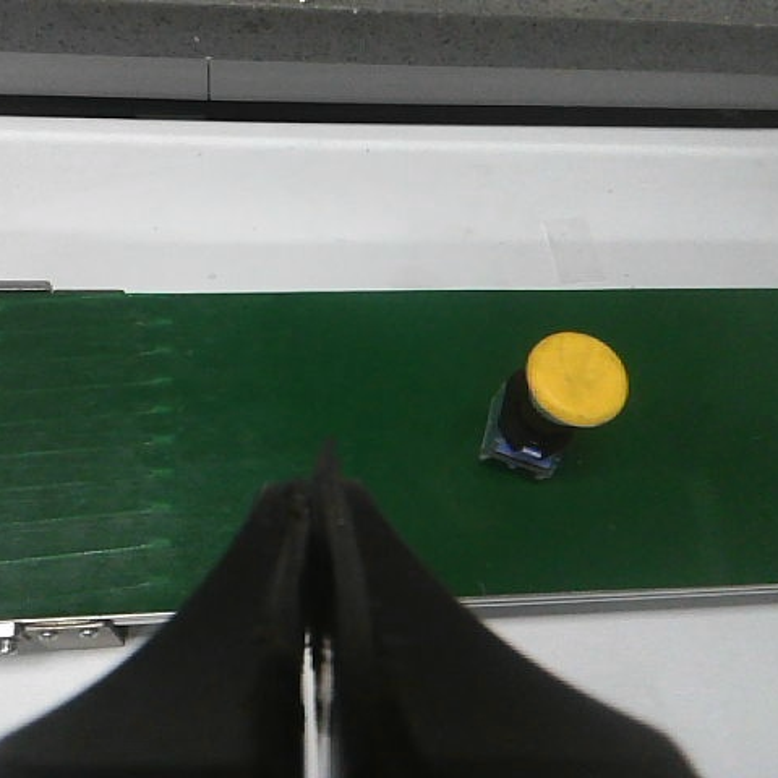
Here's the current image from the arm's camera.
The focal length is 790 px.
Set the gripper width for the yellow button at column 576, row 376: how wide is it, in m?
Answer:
0.037 meters wide.
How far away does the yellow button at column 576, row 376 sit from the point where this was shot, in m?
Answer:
Looks like 0.308 meters.
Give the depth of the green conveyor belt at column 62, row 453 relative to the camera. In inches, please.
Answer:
13.5 inches from the camera.
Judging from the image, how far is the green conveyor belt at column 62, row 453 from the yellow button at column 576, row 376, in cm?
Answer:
About 21.5 centimeters, straight-line.
